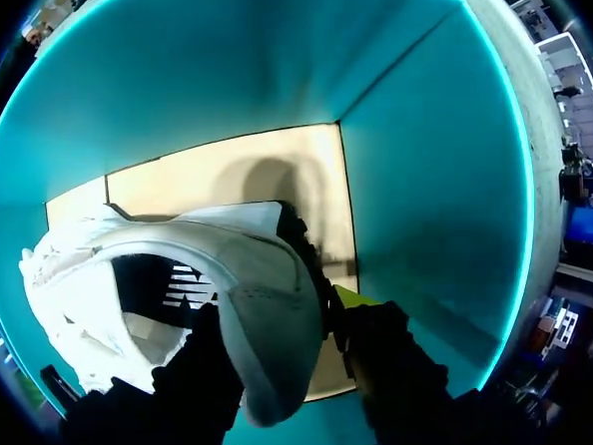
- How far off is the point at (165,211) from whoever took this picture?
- approx. 141 millimetres
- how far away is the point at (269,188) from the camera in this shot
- approx. 149 millimetres
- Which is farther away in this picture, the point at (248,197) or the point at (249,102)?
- the point at (248,197)
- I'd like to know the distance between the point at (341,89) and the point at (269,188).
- approx. 84 millimetres
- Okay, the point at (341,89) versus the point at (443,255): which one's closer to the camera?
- the point at (443,255)
